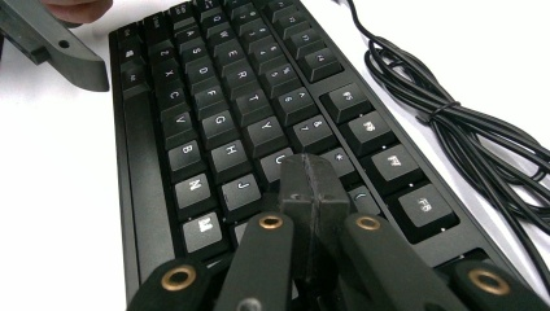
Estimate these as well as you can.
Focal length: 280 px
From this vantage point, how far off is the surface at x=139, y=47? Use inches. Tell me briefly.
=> Around 7.0 inches.
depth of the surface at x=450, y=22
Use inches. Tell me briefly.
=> Maybe 7.0 inches.
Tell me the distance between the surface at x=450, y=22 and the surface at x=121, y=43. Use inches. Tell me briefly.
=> About 8.4 inches.
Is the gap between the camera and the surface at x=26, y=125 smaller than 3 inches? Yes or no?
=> No
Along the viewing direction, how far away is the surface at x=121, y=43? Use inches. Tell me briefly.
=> 7.3 inches, roughly.
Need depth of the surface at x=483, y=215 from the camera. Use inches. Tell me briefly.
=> Its depth is about 4.5 inches.
